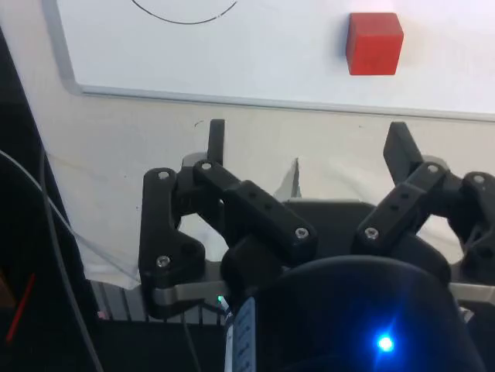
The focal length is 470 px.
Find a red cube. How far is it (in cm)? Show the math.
Pixel: (373, 43)
Endpoints: (346, 44), (402, 44)
Apparent size = 402 − 346 = 56 px
True size ≈ 6.3 cm
Distance = focal length × true size / apparent size = 470 × 6.3 / 56 = 52.9 cm
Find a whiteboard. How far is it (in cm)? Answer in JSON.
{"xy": [231, 54], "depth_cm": 56.7}
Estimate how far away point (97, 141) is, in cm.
68.7
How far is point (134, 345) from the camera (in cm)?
105.3
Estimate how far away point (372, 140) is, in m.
0.67
